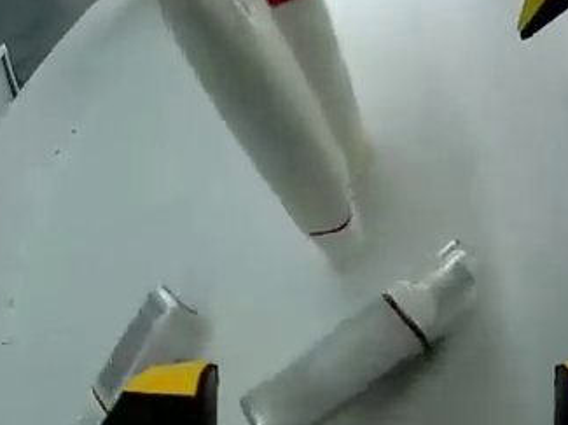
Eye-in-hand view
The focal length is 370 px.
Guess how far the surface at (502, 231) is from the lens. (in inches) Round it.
Looks like 7 in.
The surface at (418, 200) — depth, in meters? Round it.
Close to 0.20 m.
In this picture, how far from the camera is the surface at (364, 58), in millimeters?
Roughly 278 mm from the viewpoint.
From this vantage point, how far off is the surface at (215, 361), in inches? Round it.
Depth: 8 in.
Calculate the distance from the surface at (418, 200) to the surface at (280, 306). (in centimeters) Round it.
10 cm or so.
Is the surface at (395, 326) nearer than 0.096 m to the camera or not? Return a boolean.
False
